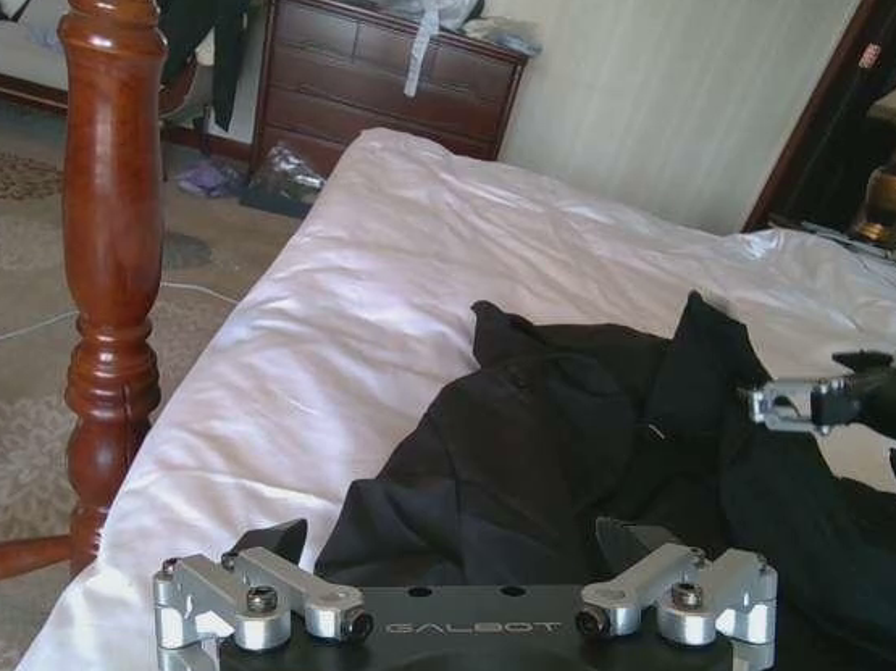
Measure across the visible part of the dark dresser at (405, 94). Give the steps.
Actual span ≈ 113.7 cm
Edge pixels: (262, 77), (510, 107)
Span in the image = √((510 - 262)² + (107 - 77)²) = 250 px
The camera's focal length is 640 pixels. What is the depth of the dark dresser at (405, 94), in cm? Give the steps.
Distance = focal length · actual span / span in the image = 640 · 113.7 / 250 = 291.1 cm
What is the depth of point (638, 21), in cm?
316.3
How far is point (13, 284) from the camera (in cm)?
174.2
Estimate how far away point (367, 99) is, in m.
2.905
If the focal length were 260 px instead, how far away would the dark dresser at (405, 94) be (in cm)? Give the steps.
Distance = focal length · actual span / span in the image = 260 · 113.7 / 250 = 118.2 cm
